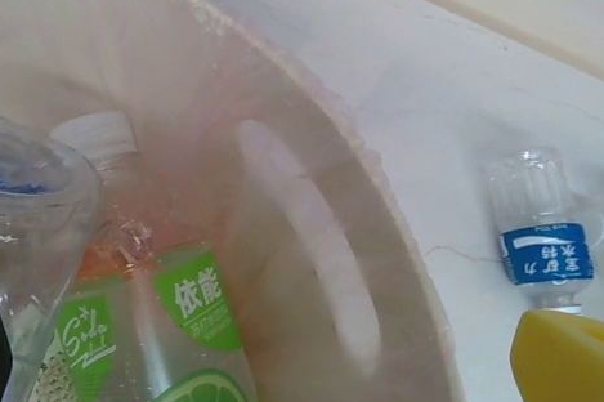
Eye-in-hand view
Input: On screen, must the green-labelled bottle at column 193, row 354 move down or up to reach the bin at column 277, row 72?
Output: Up
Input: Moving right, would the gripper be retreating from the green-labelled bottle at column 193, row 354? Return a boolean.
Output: True
